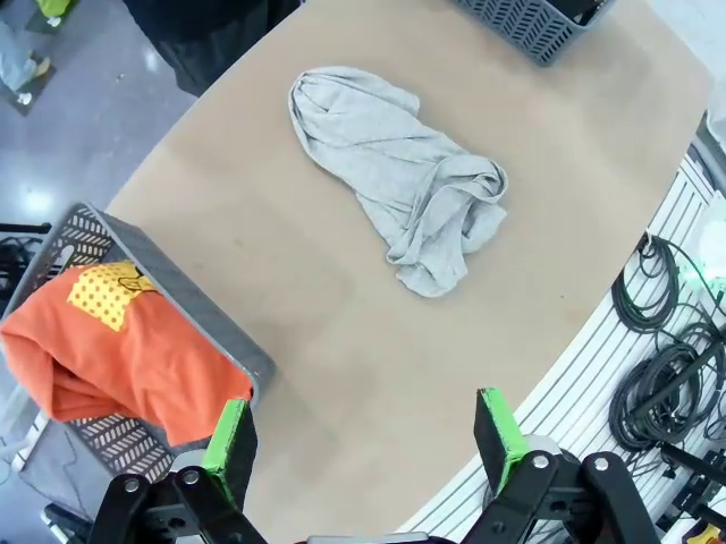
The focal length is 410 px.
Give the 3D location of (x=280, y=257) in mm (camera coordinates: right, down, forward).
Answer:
(-99, -19, 495)

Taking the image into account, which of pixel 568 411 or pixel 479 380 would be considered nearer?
pixel 479 380

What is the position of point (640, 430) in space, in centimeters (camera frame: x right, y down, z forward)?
(52.3, 29.4, 60.6)

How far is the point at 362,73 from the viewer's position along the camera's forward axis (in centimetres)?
45.7

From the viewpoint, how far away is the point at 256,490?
48.4cm

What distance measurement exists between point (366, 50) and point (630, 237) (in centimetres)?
45.5

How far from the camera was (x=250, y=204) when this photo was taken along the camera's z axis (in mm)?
498

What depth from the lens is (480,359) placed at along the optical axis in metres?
0.491

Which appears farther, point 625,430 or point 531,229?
point 625,430

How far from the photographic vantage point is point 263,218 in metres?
0.497

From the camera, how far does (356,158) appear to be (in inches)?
18.42

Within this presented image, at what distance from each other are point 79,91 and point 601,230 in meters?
1.995

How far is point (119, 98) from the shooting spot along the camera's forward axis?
55.13 inches

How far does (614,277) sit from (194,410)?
0.565 meters

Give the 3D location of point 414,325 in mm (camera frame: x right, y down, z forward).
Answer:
(64, 63, 493)

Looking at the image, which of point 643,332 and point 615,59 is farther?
point 643,332

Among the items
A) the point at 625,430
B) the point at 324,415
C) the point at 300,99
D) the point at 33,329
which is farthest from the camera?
the point at 625,430

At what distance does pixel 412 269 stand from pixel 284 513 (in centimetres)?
36.9

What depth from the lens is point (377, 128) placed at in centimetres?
45.5

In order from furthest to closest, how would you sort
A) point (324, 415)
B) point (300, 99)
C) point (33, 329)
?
1. point (324, 415)
2. point (300, 99)
3. point (33, 329)

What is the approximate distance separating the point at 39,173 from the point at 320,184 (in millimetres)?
1686

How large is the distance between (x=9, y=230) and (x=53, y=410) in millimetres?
1186

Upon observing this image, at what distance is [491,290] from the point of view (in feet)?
1.623
